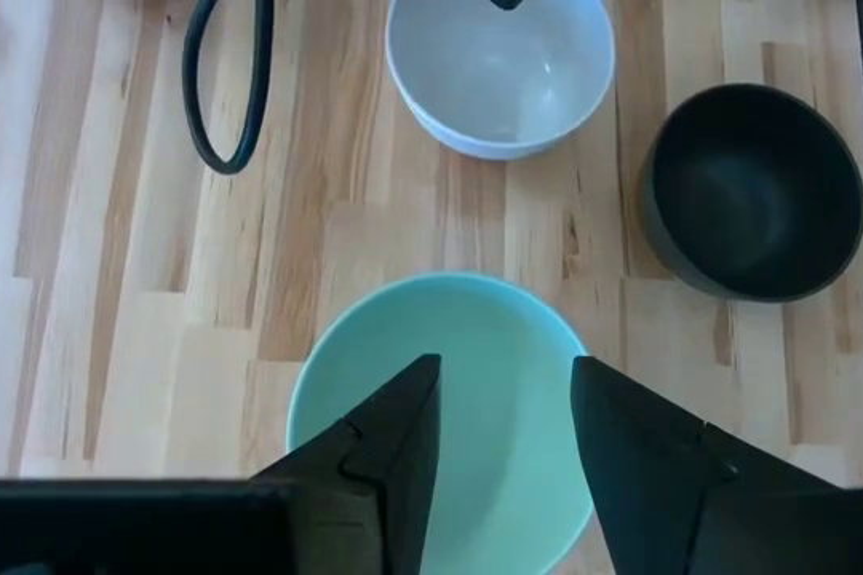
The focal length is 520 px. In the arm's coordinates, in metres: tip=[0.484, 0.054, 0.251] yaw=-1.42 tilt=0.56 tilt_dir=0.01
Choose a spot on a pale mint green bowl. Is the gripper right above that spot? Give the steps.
Pale mint green bowl: at (427, 318)
Where the gripper would land: (461, 394)
Error right in the picture ≈ -0.019 m
Error up in the picture ≈ 0.037 m
Picture right, in the arm's axes = (cos(yaw), sin(yaw)) = (cos(-1.42), sin(-1.42)) = (0.150, -0.989)
Picture up, in the arm's axes = (-sin(yaw), cos(yaw)) = (0.989, 0.150)
Move = error right · picture right + error up · picture up = -0.019 · (0.150, -0.989) + 0.037 · (0.989, 0.150) = (0.034, 0.024) m
New position = tip + move = (0.484, 0.054) + (0.034, 0.024) = (0.518, 0.078) m
Length of the move = √(0.034² + 0.024²) = 0.042 m
Lined up (within 0.02 m)? 0.042 ≥ 0.02, so no
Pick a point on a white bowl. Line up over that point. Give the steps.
White bowl: at (502, 72)
Where the gripper would land: (461, 394)
Error right in the picture ≈ 0.038 m
Error up in the picture ≈ 0.247 m
Picture right, in the arm's axes = (cos(yaw), sin(yaw)) = (cos(-1.42), sin(-1.42)) = (0.150, -0.989)
Picture up, in the arm's axes = (-sin(yaw), cos(yaw)) = (0.989, 0.150)
Move = error right · picture right + error up · picture up = 0.038 · (0.150, -0.989) + 0.247 · (0.989, 0.150) = (0.250, -0.001) m
New position = tip + move = (0.484, 0.054) + (0.250, -0.001) = (0.734, 0.053) m
Length of the move = √(0.250² + (-0.001)²) = 0.250 m
Lined up already (within 0.02 m)? 0.250 ≥ 0.02, so no
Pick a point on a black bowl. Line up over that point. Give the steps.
Black bowl: at (750, 198)
Where the gripper would land: (461, 394)
Error right in the picture ≈ 0.231 m
Error up in the picture ≈ 0.149 m
Picture right, in the arm's axes = (cos(yaw), sin(yaw)) = (cos(-1.42), sin(-1.42)) = (0.150, -0.989)
Picture up, in the arm's axes = (-sin(yaw), cos(yaw)) = (0.989, 0.150)
Move = error right · picture right + error up · picture up = 0.231 · (0.150, -0.989) + 0.149 · (0.989, 0.150) = (0.182, -0.206) m
New position = tip + move = (0.484, 0.054) + (0.182, -0.206) = (0.666, -0.152) m
Length of the move = √(0.182² + (-0.206)²) = 0.275 m
Lined up already (within 0.02 m)? 0.275 ≥ 0.02, so no
